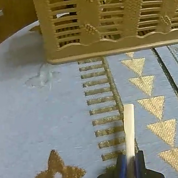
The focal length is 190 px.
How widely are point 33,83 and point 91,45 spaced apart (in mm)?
74

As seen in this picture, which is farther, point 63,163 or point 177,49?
point 177,49

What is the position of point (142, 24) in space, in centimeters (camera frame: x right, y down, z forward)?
(5.4, -7.0, 18.7)

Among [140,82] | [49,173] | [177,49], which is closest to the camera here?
[49,173]

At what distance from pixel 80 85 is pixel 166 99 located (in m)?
0.086

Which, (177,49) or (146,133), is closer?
(146,133)

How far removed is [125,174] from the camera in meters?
0.093

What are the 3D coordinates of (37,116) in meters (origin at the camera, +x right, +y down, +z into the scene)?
(-0.050, 0.024, 0.174)

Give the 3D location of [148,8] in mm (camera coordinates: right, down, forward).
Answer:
(55, -83, 172)

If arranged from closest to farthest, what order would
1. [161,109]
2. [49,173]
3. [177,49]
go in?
1. [49,173]
2. [161,109]
3. [177,49]

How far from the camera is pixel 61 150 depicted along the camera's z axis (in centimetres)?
15.2

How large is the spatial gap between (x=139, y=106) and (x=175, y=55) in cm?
9.0

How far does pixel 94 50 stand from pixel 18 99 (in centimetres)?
9.7

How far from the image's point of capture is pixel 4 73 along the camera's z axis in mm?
213

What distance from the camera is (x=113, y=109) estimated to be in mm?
170

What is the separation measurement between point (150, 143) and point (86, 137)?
5.5cm

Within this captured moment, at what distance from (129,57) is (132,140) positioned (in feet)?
0.350

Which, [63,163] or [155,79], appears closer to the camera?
[63,163]

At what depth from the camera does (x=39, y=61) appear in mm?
218

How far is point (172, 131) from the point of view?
151mm

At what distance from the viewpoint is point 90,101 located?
0.177 m

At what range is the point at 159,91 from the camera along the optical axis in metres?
0.177

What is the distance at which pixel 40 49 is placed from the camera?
0.231m
